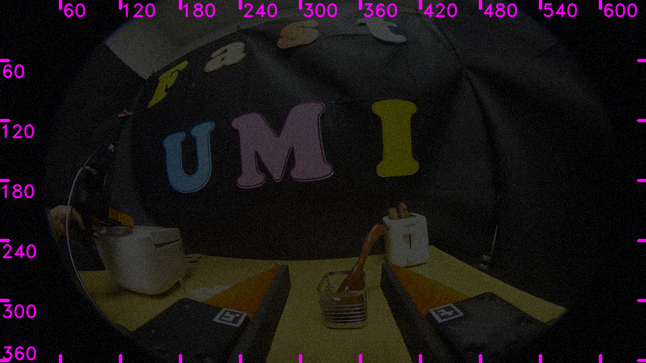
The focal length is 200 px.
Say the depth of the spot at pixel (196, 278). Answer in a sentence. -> The camera sees the spot at pixel (196, 278) at a depth of 46.3 centimeters.
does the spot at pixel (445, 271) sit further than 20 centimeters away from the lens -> Yes.
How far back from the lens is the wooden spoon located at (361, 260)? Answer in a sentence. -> The range from the camera to the wooden spoon located at (361, 260) is 30.0 centimeters.
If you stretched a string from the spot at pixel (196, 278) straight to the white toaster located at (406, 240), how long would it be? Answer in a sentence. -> The direct distance between the spot at pixel (196, 278) and the white toaster located at (406, 240) works out to 68.8 centimeters.
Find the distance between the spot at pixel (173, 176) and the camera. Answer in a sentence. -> The spot at pixel (173, 176) appears at a camera distance of 66.2 centimeters.
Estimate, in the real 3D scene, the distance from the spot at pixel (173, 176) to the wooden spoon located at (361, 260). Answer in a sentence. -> Measured point to point, the spot at pixel (173, 176) and the wooden spoon located at (361, 260) are 83.1 centimeters apart.
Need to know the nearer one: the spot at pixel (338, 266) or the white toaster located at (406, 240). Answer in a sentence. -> For the spot at pixel (338, 266) versus the white toaster located at (406, 240), closer to the camera is the white toaster located at (406, 240).
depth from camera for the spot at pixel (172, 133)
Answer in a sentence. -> Along the camera's viewing axis, the spot at pixel (172, 133) is 65.9 centimeters out.
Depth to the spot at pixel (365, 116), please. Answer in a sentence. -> The spot at pixel (365, 116) appears at a camera distance of 63.3 centimeters.
